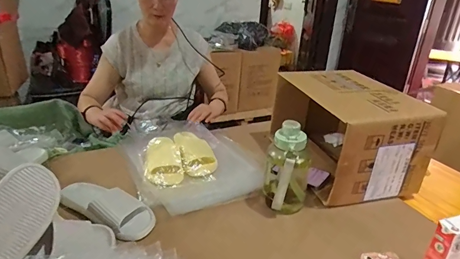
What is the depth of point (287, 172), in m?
0.769
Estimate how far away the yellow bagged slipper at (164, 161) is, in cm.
98.1
